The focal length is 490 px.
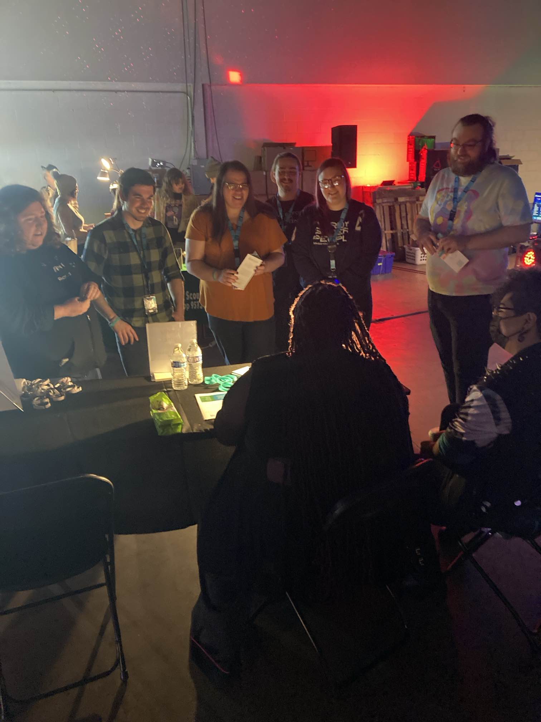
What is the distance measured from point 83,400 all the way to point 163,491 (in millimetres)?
468

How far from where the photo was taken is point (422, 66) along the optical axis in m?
6.91

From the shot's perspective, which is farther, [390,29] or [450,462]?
[390,29]

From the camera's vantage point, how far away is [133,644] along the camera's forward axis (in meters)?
1.62

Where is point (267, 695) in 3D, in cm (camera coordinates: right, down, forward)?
(-1, 99, 144)

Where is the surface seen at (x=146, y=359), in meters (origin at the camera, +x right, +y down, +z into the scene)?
(-0.65, -0.01, 2.54)

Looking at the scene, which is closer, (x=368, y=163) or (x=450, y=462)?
(x=450, y=462)

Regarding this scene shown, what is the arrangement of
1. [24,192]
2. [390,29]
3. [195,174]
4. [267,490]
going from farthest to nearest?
1. [195,174]
2. [390,29]
3. [24,192]
4. [267,490]

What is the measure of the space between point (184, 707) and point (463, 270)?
210 centimetres

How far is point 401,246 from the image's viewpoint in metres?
8.09

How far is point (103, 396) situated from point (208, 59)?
5776 millimetres

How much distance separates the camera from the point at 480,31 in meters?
6.07

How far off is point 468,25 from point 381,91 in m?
1.98

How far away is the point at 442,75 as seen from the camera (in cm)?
732

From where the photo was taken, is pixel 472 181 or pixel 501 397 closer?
pixel 501 397

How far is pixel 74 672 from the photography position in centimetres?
153

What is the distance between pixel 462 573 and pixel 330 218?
1.96 meters

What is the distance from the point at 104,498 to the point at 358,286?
1975 mm

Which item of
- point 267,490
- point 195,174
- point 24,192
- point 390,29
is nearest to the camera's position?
point 267,490

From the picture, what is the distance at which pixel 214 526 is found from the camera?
1.41 metres

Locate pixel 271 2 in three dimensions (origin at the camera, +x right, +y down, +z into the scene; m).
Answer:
(0.01, -3.59, 4.87)

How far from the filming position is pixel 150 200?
7.99 feet

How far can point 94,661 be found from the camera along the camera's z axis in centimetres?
157
